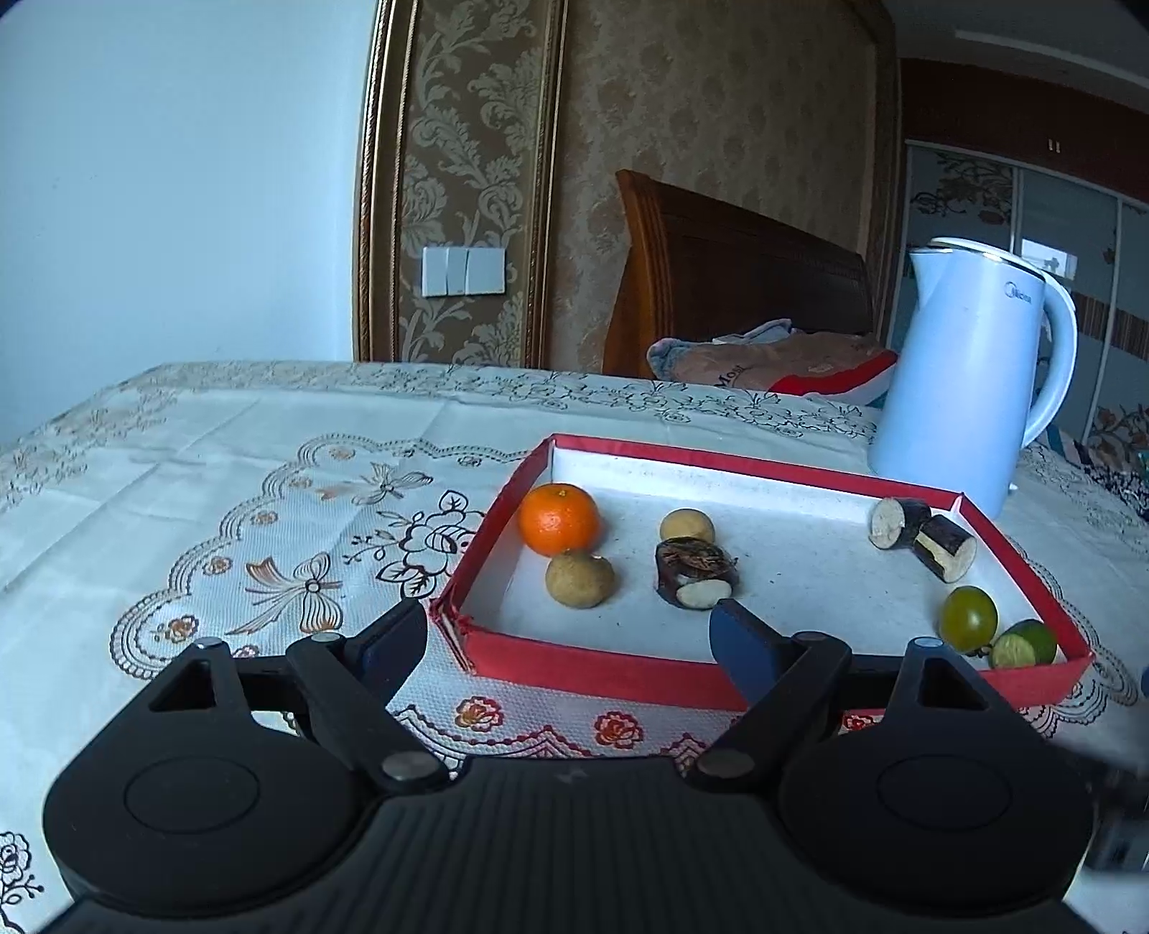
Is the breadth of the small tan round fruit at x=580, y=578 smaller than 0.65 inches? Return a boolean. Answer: false
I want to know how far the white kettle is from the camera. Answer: 14.4 inches
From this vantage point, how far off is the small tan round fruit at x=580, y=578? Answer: 9.4 inches
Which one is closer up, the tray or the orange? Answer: the orange
